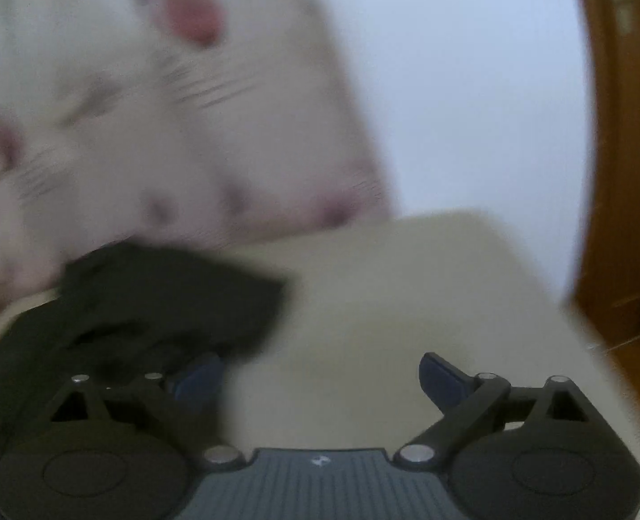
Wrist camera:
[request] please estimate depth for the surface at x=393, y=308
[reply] 35.2 cm
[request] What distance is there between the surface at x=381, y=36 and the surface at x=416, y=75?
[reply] 7.5 cm
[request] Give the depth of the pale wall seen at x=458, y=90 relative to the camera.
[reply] 41.1 cm
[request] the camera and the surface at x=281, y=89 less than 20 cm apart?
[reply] No
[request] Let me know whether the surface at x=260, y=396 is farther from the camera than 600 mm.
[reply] No
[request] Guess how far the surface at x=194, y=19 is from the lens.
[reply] 30.5 cm
